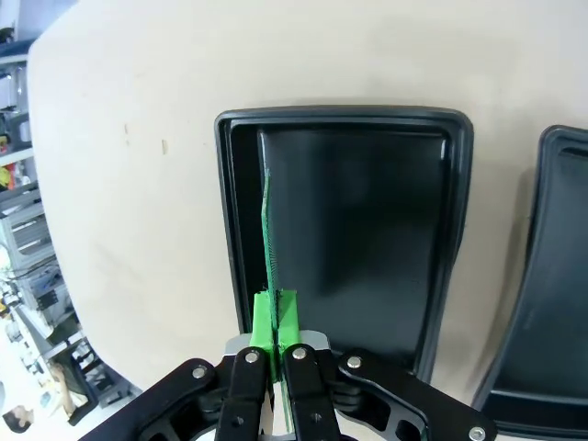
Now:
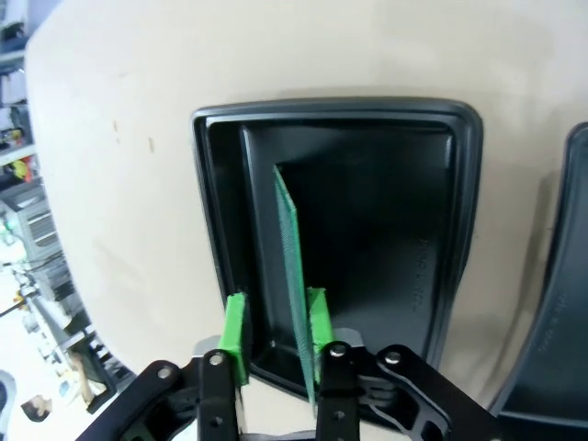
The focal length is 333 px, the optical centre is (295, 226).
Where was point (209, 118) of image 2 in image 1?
[234, 120]
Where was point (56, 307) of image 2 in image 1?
[38, 317]
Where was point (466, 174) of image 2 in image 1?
[459, 168]
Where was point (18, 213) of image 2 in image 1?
[3, 220]
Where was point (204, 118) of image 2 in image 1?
[229, 120]
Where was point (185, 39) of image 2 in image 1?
[204, 49]
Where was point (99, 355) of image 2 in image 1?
[81, 366]
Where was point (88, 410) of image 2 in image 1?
[69, 421]
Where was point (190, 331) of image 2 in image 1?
[191, 329]
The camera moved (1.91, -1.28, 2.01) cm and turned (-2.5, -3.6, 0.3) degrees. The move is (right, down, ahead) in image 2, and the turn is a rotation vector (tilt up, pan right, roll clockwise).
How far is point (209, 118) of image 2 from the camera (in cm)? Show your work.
Same point in image 1: (234, 120)
Lens distortion: too large to triangulate
Depth by eye ≈ 15.8 cm
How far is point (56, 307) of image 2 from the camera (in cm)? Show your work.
Same point in image 1: (38, 317)
Lens distortion: too large to triangulate
Depth by eye ≈ 192.6 cm
